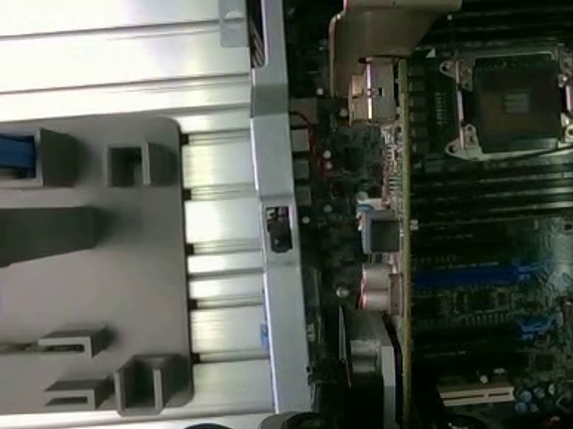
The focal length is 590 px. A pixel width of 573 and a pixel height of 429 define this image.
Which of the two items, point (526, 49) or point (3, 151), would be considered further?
point (526, 49)

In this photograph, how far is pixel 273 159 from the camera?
25.2cm

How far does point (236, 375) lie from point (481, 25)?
301 millimetres

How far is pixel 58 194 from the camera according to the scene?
1.413ft

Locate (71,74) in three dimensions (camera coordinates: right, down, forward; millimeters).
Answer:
(-153, -101, 432)

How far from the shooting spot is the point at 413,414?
125mm

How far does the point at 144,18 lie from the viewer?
16.74 inches

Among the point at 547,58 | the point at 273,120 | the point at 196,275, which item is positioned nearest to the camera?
the point at 273,120

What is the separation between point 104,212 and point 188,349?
0.12m

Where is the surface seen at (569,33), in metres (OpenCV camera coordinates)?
(0.194, -0.125, 0.380)

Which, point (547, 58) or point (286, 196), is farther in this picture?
point (547, 58)

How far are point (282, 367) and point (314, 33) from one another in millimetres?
238

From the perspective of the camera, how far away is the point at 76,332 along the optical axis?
0.42m

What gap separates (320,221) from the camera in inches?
15.72

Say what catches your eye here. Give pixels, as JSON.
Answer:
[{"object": "gpu", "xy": [384, 218]}]

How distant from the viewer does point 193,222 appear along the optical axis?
428mm

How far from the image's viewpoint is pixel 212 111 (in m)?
0.42

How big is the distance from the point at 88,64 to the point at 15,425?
268 mm
